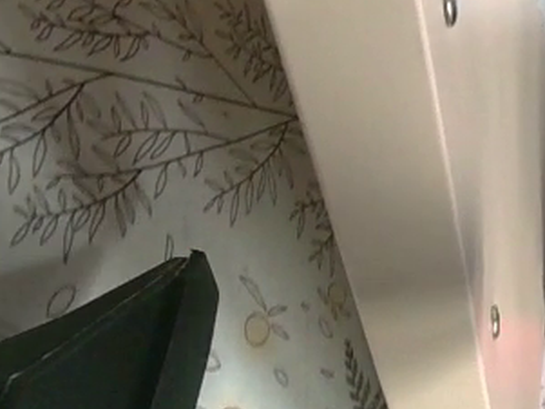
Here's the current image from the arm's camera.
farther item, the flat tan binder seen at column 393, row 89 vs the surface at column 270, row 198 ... the surface at column 270, row 198
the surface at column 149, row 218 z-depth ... 17.6 cm
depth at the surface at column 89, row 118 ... 16.8 cm
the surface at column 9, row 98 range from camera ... 15.6 cm
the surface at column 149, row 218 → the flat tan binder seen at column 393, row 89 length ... 8.0 cm
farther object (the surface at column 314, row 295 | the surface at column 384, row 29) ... the surface at column 314, row 295
